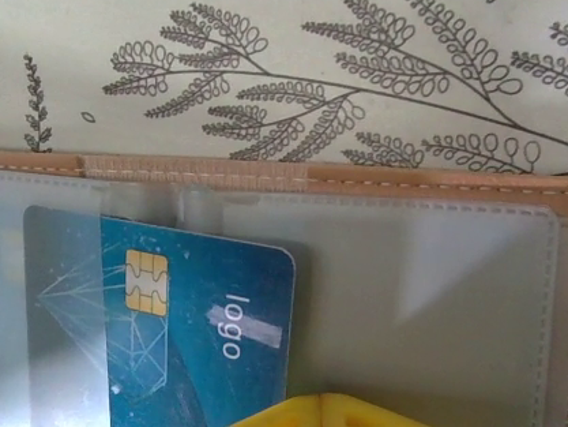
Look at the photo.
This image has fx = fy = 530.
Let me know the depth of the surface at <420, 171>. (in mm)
Estimated at 86 millimeters.
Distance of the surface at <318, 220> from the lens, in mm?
Around 92 millimeters.
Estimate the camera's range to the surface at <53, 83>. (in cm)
Looks like 11 centimeters.
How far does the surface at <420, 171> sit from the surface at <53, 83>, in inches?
Best guess: 3 inches.
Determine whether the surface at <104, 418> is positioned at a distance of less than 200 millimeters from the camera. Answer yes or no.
yes
